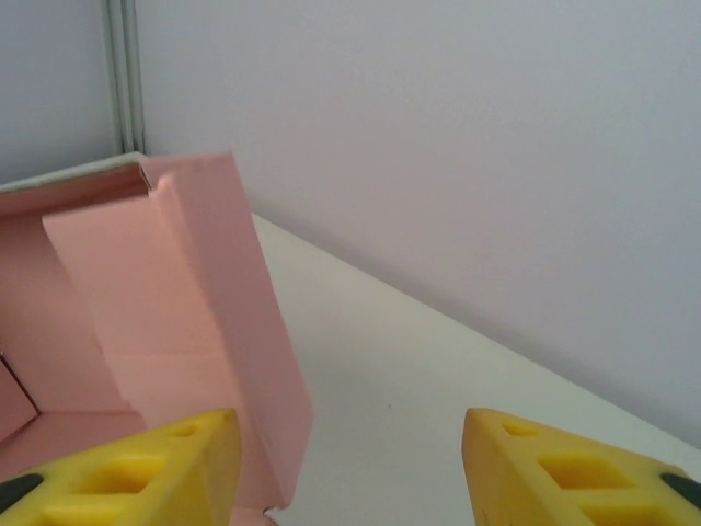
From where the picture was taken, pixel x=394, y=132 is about 50.7 cm away.
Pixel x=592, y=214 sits 43.6 cm from the camera.
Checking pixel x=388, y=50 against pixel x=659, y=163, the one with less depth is pixel x=659, y=163.
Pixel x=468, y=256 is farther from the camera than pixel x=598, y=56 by 16.0 cm.
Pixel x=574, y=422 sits 44.8 cm from the camera.
